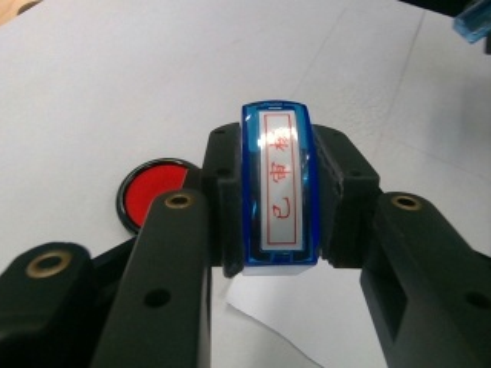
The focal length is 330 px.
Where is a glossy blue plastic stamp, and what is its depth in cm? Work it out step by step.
Position in the image: (280, 157)
Opposite edges: (280, 101), (280, 273)
Apparent size = 273 - 101 = 172 px
Physical size: about 5.5 cm
Depth = focal length * physical size / apparent size = 330 * 5.5 / 172 = 10.6 cm
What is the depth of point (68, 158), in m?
0.258
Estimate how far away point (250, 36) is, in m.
0.370
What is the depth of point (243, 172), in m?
0.100
